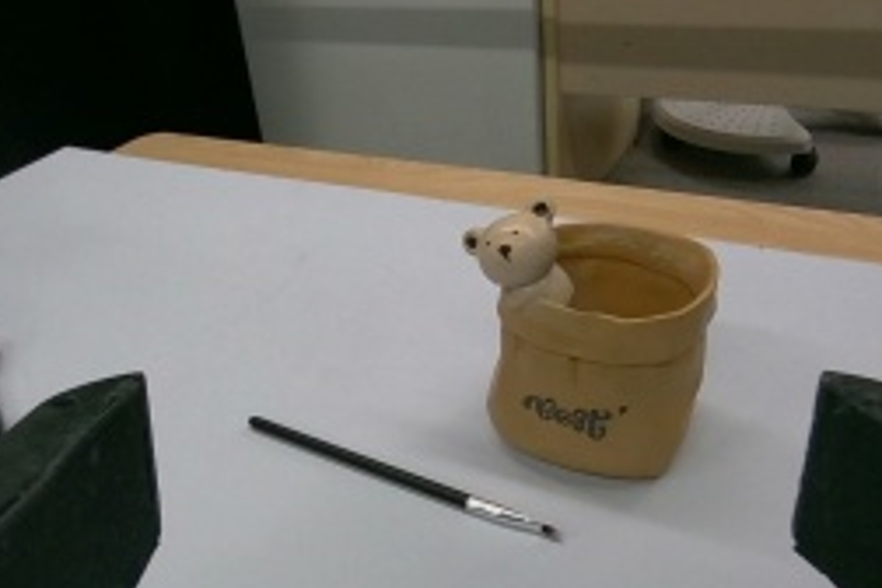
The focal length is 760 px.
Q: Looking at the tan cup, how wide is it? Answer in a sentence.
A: A gripper closing on the tan cup needs an opening of about 0.071 meters.
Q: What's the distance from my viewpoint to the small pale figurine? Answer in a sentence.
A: The image puts the small pale figurine at a depth of 0.254 meters.
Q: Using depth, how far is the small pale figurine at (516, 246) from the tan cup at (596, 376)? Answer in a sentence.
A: The small pale figurine at (516, 246) and the tan cup at (596, 376) are 0.053 meters apart.
